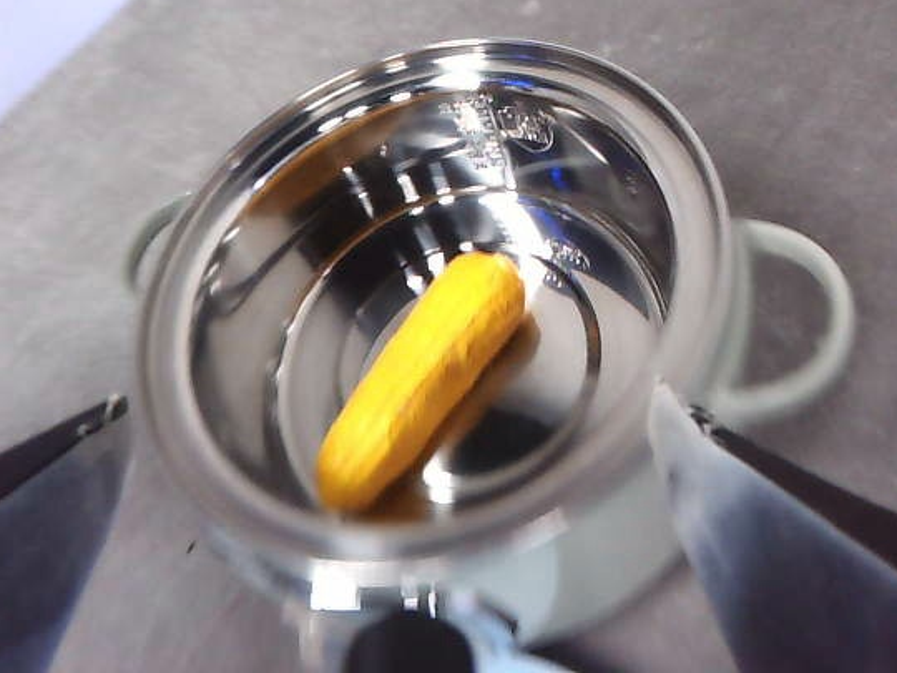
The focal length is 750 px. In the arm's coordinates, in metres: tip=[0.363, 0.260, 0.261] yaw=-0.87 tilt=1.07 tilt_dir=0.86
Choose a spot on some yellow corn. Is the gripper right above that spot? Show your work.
Yellow corn: at (419, 374)
Spot straight below the gripper: below the picture
Offset right in the picture ≈ -0.036 m
Offset up in the picture ≈ 0.102 m
Picture right, in the arm's axes = (cos(yaw), sin(yaw)) = (cos(-0.87), sin(-0.87)) = (0.645, -0.764)
Picture up, in the arm's axes = (-sin(yaw), cos(yaw)) = (0.764, 0.645)
Move = offset right * picture right + offset up * picture up = -0.036 * (0.645, -0.764) + 0.102 * (0.764, 0.645) = (0.055, 0.093) m
New position = tip + move = (0.363, 0.260) + (0.055, 0.093) = (0.418, 0.353) m
Distance to move = sqrt(0.055^2 + 0.093^2) = 0.108 m
Lined up (within 0.02 m)? 0.108 >= 0.02, so no
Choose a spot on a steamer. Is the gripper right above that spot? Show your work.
Steamer: at (429, 301)
Spot straight below the gripper: below the picture
Offset right in the picture ≈ -0.029 m
Offset up in the picture ≈ 0.137 m
Picture right, in the arm's axes = (cos(yaw), sin(yaw)) = (cos(-0.87), sin(-0.87)) = (0.645, -0.764)
Picture up, in the arm's axes = (-sin(yaw), cos(yaw)) = (0.764, 0.645)
Move = offset right * picture right + offset up * picture up = -0.029 * (0.645, -0.764) + 0.137 * (0.764, 0.645) = (0.086, 0.111) m
New position = tip + move = (0.363, 0.260) + (0.086, 0.111) = (0.449, 0.371) m
Distance to move = sqrt(0.086^2 + 0.111^2) = 0.140 m
Lined up (within 0.02 m)? 0.140 >= 0.02, so no
